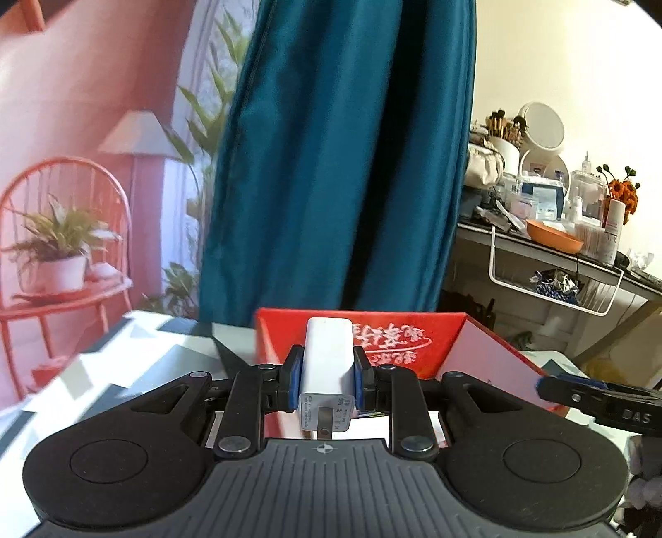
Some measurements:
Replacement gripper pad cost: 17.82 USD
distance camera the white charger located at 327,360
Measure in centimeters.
12
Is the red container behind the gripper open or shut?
It's open at the top.
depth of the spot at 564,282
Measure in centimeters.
58
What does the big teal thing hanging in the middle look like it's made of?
It looks like woven fabric.
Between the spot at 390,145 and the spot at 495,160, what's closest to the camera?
spot at 390,145
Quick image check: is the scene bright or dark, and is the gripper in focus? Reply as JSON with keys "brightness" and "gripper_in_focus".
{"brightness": "bright", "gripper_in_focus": true}
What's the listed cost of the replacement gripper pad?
17.82 USD
